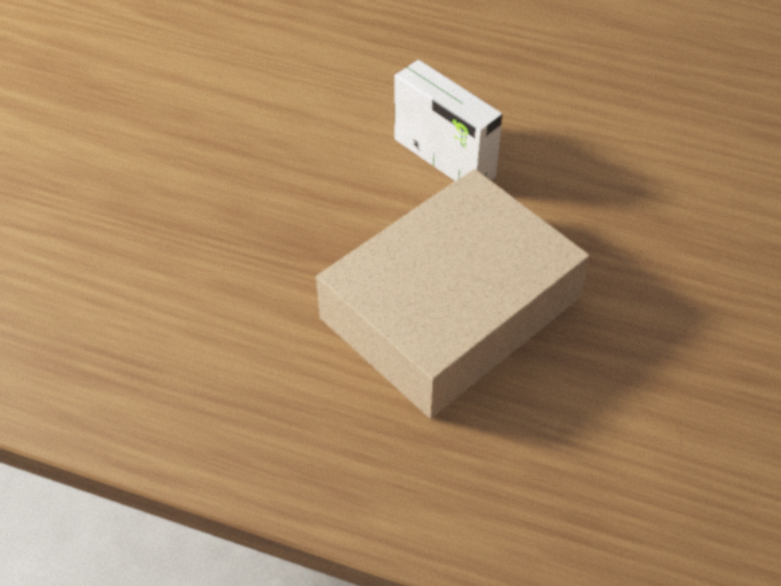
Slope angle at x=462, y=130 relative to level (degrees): 90
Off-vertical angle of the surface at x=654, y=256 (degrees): 90
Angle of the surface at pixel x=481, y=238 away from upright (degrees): 90
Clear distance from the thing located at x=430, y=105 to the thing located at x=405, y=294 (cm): 1.9
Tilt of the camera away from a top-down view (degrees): 38
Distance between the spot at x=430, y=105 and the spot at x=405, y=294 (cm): 17.2
